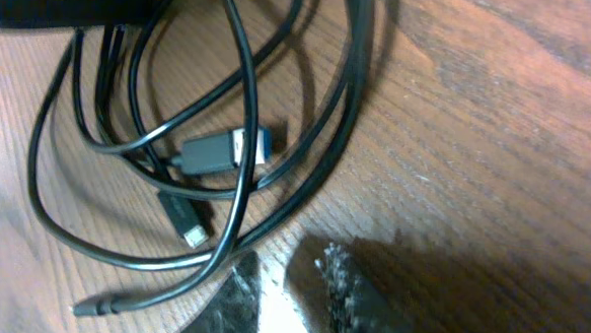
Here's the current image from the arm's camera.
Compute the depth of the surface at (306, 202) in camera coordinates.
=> 109 millimeters
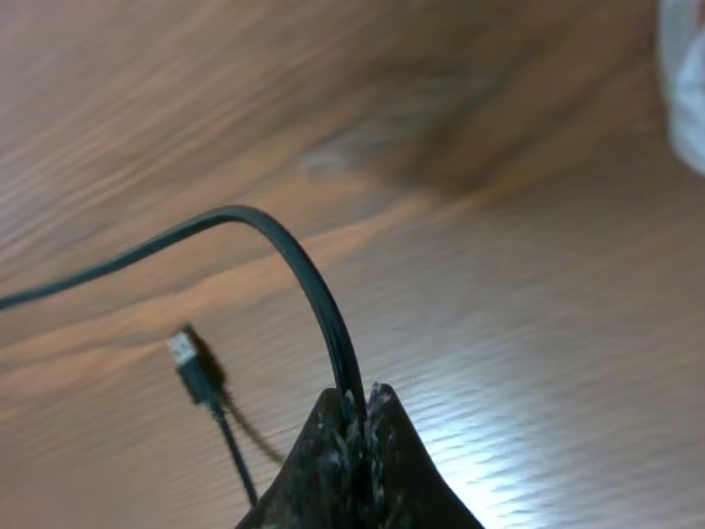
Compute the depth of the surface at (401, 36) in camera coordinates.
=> 191 millimeters
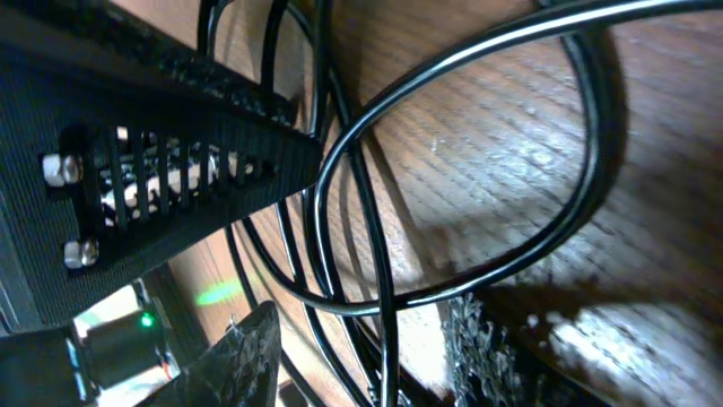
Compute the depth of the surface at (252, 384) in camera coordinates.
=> 71 millimeters
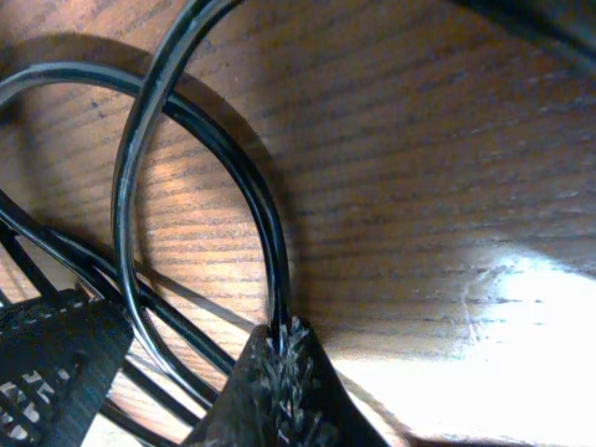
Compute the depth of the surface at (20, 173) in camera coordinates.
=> 106 millimeters
